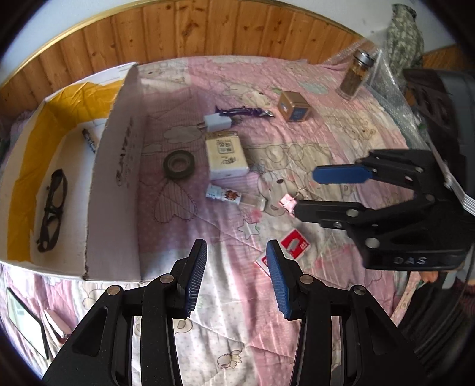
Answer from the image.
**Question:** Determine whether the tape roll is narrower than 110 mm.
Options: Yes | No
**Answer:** Yes

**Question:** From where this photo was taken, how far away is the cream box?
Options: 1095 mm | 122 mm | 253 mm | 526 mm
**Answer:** 253 mm

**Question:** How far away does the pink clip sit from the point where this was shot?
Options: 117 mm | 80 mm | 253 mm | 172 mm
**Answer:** 253 mm

